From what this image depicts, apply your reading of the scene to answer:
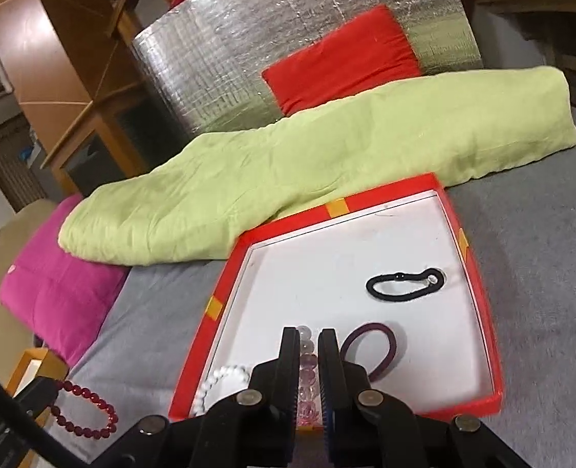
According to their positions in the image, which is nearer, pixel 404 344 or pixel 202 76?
pixel 404 344

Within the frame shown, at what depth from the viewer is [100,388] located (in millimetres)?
366

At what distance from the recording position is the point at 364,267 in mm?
304

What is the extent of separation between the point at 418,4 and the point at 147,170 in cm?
96.6

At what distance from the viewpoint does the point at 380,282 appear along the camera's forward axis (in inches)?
10.78

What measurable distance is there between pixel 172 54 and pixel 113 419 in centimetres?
103.2

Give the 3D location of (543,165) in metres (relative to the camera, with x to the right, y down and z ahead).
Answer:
(0.314, -0.093, 0.289)

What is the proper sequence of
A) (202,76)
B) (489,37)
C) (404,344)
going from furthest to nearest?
1. (202,76)
2. (489,37)
3. (404,344)

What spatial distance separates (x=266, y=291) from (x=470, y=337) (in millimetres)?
228

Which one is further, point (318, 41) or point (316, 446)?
point (318, 41)

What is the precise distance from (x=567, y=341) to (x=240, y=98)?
3.337 ft

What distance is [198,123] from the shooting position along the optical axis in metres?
1.027

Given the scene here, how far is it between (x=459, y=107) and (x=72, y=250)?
69.1cm

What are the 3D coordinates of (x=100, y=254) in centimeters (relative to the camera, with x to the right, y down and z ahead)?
(-34.7, 3.3, 50.6)

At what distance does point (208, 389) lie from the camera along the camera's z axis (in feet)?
0.900

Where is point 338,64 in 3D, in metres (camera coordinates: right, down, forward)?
(0.127, -0.452, 0.743)

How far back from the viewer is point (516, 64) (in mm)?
665

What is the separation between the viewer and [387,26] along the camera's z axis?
67.3 cm

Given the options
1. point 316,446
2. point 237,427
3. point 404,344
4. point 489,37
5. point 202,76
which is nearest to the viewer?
point 237,427

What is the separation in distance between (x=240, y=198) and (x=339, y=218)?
132 mm

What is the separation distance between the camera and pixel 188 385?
272 millimetres

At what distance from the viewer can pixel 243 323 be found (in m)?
0.330

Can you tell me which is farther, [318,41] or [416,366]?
[318,41]
